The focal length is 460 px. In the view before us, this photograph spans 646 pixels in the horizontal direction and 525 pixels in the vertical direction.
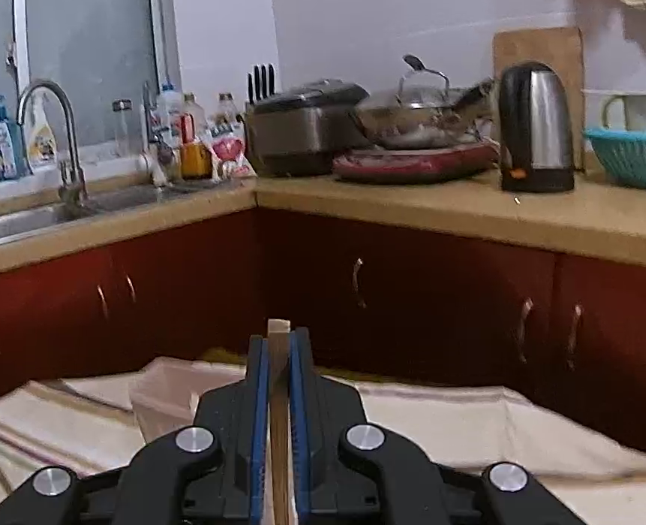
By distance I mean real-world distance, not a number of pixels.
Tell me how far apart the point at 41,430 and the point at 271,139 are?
2.949 feet

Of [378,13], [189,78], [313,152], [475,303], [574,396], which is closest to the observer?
[574,396]

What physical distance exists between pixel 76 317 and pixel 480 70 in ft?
3.85

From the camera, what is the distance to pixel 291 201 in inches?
38.81

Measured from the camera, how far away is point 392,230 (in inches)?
31.70

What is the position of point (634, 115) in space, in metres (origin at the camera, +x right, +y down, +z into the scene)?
(0.630, -0.276, 0.730)

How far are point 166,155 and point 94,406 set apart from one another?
3.165 feet

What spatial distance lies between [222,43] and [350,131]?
74.9 centimetres

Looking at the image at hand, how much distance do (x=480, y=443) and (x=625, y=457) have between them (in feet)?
0.61

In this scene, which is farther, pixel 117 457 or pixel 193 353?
pixel 193 353

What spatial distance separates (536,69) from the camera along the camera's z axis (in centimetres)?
69.4

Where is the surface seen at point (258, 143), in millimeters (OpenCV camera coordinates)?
(-172, -321, 1204)

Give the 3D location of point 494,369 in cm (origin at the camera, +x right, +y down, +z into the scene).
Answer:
(28.4, 17.7, 71.2)

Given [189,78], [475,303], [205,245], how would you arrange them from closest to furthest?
[475,303] < [205,245] < [189,78]

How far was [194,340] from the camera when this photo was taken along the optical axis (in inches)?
40.73

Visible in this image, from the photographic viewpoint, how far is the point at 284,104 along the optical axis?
3.660ft

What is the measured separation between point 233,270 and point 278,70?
1024mm

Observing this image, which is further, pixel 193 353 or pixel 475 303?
pixel 193 353

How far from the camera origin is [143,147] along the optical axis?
1.42 meters

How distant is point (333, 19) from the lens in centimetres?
146.0

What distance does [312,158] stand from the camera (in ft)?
3.75

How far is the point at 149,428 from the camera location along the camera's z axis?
1.146 feet

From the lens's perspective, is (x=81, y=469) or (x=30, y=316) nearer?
(x=81, y=469)
